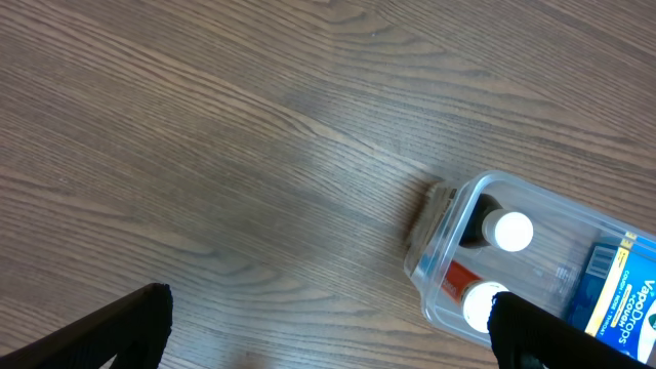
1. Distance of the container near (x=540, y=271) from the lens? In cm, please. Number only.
37.0
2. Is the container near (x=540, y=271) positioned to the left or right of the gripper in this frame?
right
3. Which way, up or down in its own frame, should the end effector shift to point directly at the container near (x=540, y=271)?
down
